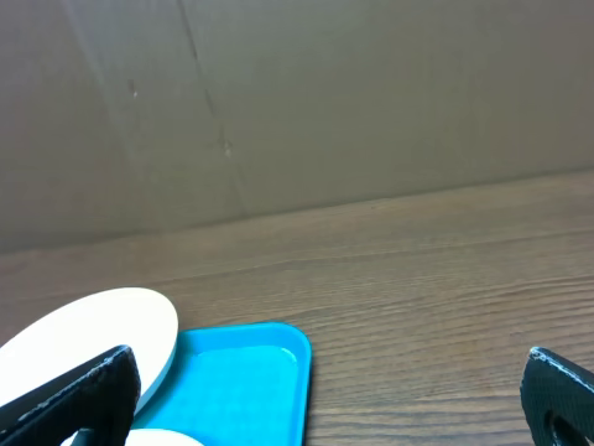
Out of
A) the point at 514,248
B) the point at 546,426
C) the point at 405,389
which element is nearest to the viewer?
the point at 546,426

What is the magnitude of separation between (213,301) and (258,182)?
226 millimetres

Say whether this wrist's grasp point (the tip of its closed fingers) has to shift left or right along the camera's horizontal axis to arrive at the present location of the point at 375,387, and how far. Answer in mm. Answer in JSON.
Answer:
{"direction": "right", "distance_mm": 55}

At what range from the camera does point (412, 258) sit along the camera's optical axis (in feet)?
1.504

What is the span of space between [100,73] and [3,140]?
0.203 m

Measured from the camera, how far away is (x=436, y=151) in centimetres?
57.9

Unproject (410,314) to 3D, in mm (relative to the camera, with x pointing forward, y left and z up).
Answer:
(375, -108, -87)

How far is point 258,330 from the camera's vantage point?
0.380m

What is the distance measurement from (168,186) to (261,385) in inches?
15.93

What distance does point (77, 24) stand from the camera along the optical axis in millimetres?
543

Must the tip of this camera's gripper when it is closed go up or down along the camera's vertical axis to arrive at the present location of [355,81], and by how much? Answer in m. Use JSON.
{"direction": "up", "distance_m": 0.229}

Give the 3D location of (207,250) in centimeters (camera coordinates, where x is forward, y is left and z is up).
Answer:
(58.9, 12.7, -4.0)

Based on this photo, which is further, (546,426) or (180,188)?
(180,188)

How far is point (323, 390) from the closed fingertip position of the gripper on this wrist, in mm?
245

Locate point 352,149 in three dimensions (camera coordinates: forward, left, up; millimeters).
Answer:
(590, -82, 109)

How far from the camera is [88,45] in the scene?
555 millimetres

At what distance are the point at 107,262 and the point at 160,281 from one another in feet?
0.466

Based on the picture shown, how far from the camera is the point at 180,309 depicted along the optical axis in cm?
46.7

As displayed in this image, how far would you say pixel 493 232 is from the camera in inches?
18.49

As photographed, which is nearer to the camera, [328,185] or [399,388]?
[399,388]

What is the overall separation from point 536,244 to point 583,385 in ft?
1.370

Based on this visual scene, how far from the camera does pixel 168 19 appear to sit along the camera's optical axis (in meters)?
0.530

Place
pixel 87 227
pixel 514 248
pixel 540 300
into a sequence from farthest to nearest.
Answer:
pixel 87 227 → pixel 514 248 → pixel 540 300

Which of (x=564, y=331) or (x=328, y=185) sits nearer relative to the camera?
(x=564, y=331)

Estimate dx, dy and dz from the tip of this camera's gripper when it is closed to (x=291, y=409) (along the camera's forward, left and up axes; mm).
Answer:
(213, 11, -108)

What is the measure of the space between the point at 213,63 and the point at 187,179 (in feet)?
0.591

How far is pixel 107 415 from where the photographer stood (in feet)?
0.282
